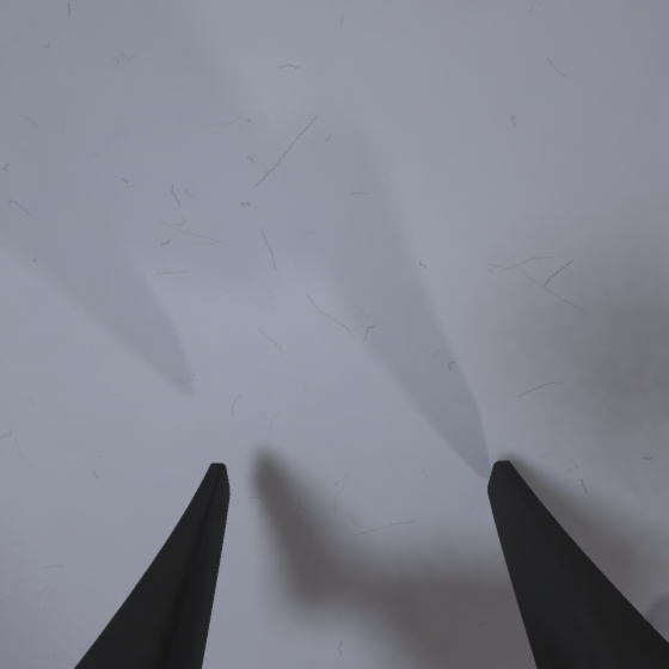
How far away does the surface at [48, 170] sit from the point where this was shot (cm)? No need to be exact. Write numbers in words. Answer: Sixteen centimetres
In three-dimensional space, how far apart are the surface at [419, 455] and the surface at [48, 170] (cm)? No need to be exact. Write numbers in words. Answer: Sixteen centimetres
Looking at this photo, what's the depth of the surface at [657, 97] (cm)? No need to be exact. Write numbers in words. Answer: Thirteen centimetres
